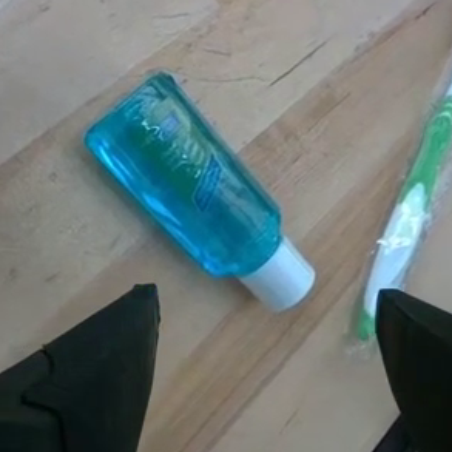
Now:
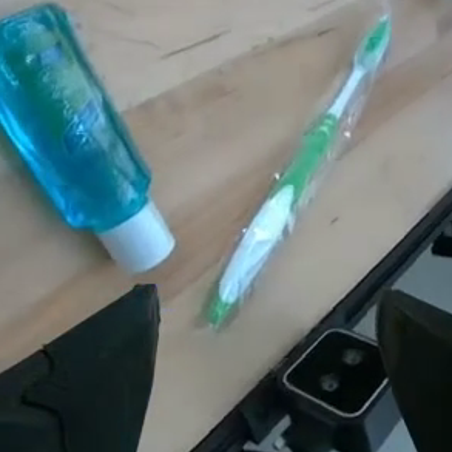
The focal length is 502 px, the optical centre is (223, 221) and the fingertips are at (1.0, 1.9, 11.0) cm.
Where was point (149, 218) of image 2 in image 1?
[286, 254]
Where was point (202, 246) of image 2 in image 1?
[339, 264]
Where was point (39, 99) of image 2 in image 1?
[166, 167]
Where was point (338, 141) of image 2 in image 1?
out of view
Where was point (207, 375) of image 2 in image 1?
[365, 390]
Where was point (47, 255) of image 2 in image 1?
[195, 307]
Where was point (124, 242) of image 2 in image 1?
[267, 283]
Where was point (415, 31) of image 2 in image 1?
out of view
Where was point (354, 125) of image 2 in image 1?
out of view
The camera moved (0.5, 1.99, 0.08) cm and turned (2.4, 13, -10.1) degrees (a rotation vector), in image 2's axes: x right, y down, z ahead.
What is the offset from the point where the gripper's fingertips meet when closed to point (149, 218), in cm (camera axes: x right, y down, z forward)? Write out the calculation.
Match in image 1: (286, 254)
Lens distortion: small
Without the rotation = (286, 254) rotated by (-2.4, -13, 10.1) degrees = (164, 276)
Parallax in y = 276 - 218 = 58 px
Pixels from centre = 276 - 221 = 55 px
Depth = (focal length · move down - pixels from centre · move ahead) / parallax = (502 · 1.99 - 55 · 0.08) / 58 = (998.98 - 4.4) / 58 = 994.58 / 58 = 17.1 cm
Right of the camera = (x - centre x) · depth / focal length = (149 - 223) · 17.1 / 502 = -2.5 cm
Down from the camera = (y - centre y) · depth / focal length = (218 - 221) · 17.1 / 502 = -0.1 cm
Offset = (right, down, depth) - fingertips = (-2.5, -0.1, 17.1) - (1.0, 1.9, 11.0) = (-3.5, -2.0, 6.1) cm
If I closed now, would that point be between the fingertips? no
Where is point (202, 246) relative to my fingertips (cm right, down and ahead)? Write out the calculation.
Match in image 1: (339, 264)
Lens distortion: small
Without the rotation = (339, 264) rotated by (-2.4, -13, 10.1) degrees = (213, 293)
Parallax in y = 293 - 246 = 47 px
Pixels from centre = 293 - 221 = 72 px
Depth = (focal length · move down - pixels from centre · move ahead) / parallax = (502 · 1.99 - 72 · 0.08) / 47 = (998.98 - 5.76) / 47 = 993.22 / 47 = 21.1 cm
Right of the camera = (x - centre x) · depth / focal length = (202 - 223) · 21.1 / 502 = -0.9 cm
Down from the camera = (y - centre y) · depth / focal length = (246 - 221) · 21.1 / 502 = 1.1 cm
Offset = (right, down, depth) - fingertips = (-0.9, 1.1, 21.1) - (1.0, 1.9, 11.0) = (-1.9, -0.8, 10.1) cm
If I closed now, would that point be between the fingertips? no
